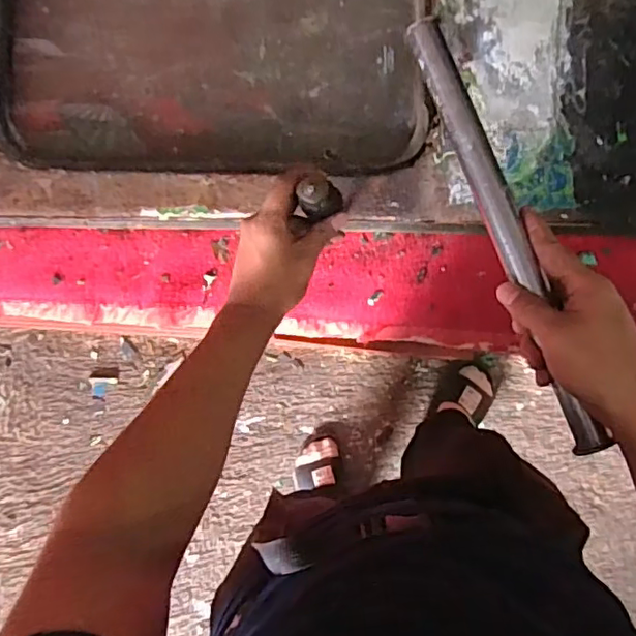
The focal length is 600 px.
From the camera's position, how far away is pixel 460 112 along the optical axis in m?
0.44

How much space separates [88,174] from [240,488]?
861 millimetres

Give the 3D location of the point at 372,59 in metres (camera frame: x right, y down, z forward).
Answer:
(0.061, -0.278, 0.648)

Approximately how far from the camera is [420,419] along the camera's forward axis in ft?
4.37

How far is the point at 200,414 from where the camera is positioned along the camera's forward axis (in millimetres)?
438

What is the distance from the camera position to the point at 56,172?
0.62m

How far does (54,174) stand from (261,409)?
80.2cm

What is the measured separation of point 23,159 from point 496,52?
50.0 cm

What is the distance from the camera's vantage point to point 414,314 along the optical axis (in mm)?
684

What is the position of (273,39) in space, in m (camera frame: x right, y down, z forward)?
(-0.046, -0.297, 0.651)

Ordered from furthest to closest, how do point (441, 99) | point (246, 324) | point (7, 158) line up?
point (7, 158) > point (246, 324) > point (441, 99)

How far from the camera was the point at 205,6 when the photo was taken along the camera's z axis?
0.65 metres

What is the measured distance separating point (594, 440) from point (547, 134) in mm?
356

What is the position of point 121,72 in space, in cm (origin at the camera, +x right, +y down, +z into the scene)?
(-20.4, -25.8, 64.8)

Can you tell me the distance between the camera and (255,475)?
4.317ft

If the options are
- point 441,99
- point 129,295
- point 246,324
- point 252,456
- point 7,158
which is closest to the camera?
point 441,99

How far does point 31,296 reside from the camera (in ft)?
2.25

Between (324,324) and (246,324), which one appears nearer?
(246,324)

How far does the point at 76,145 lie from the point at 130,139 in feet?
0.18

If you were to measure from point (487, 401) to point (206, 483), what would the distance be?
0.95 metres

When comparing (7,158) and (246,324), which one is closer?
(246,324)

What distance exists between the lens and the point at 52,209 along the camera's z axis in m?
0.62

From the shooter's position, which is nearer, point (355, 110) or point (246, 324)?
point (246, 324)
